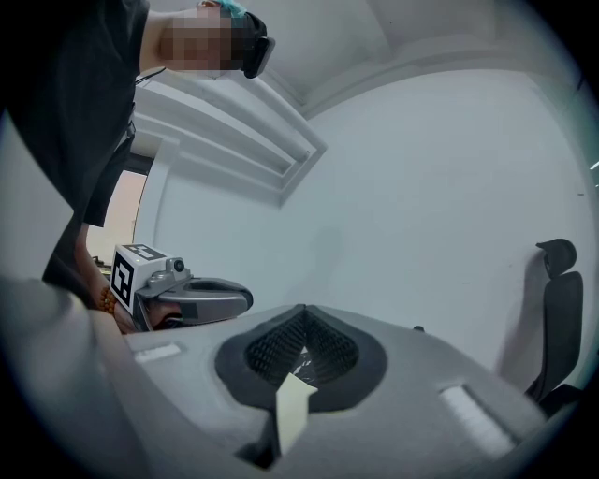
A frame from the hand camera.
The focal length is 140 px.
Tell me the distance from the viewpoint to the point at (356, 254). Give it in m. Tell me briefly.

Seen from the camera, the point at (356, 254) lies at a depth of 0.827 metres.

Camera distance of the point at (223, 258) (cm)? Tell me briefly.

From the lens, the point at (223, 258) is about 95.7 centimetres away.

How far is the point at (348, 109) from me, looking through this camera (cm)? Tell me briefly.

The camera is separated from the point at (348, 109) by 97.6 centimetres.

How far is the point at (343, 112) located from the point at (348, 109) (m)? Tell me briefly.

The 3D distance between the point at (343, 112) and the point at (348, 109) comes to 0.050 metres.

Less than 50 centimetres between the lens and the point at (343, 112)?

no

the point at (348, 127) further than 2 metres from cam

no

